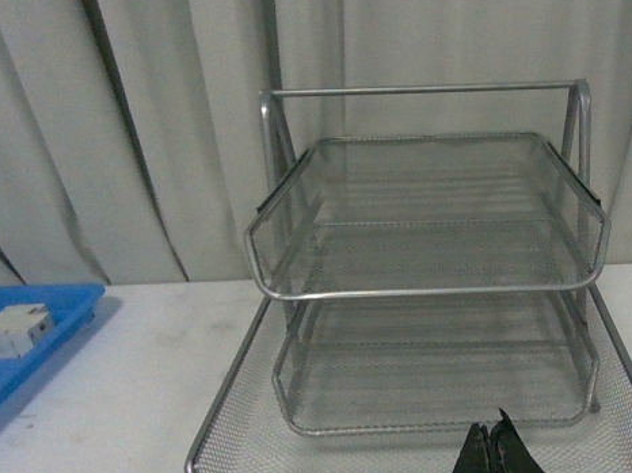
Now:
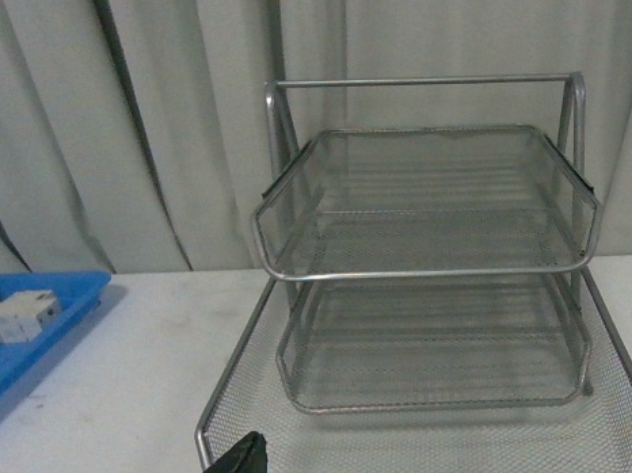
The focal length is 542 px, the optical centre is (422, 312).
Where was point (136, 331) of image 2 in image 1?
[130, 346]
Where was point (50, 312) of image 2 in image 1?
[42, 327]
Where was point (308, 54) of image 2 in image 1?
[305, 62]
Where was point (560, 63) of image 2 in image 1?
[564, 69]
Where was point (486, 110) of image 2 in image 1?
[487, 118]
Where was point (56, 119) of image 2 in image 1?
[47, 130]
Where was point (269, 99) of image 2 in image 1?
[264, 109]
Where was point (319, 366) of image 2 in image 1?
[317, 383]
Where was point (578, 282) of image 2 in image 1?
[584, 296]
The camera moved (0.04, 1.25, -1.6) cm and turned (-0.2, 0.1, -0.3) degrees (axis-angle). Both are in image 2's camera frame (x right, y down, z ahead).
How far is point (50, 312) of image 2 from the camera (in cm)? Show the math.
Same point in image 1: (42, 327)
Lens distortion: small
Corrected for the turn = (42, 327) rotated by (0.2, -0.1, 0.3) degrees = (41, 323)
Parallax in y = 323 - 312 = 11 px
Pixels from centre = 323 - 312 = 11 px
Depth = (focal length × move down - pixels from centre × move ahead) / parallax = (542 × 1.25 - 11 × (-1.6)) / 11 = (677.5 - (-17.6)) / 11 = 695.1 / 11 = 63.2 cm
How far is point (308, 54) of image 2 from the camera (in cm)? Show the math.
Same point in image 1: (305, 62)
Lens distortion: small
Corrected for the turn = (305, 62) rotated by (0.2, -0.1, 0.3) degrees = (305, 59)
Parallax in y = 59 - 54 = 5 px, too small to triangulate
Depth by eye ≈ 59.5 cm
